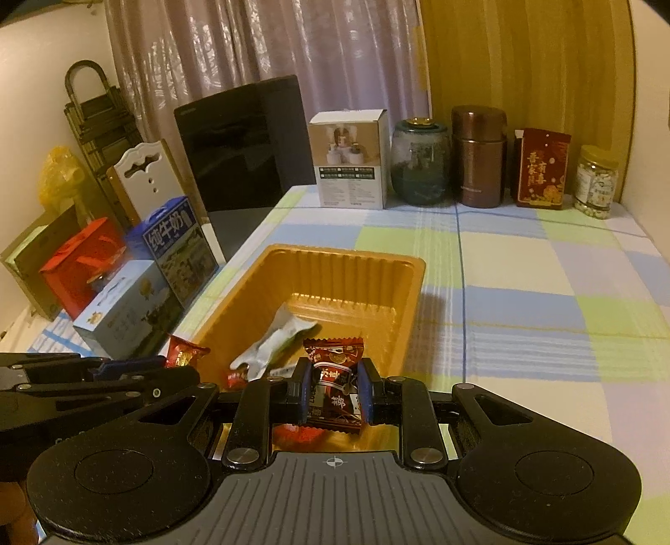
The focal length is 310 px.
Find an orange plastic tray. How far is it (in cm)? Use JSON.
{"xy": [356, 294], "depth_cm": 40.9}
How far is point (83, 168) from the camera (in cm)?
130.6
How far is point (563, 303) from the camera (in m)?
0.35
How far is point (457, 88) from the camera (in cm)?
50.8
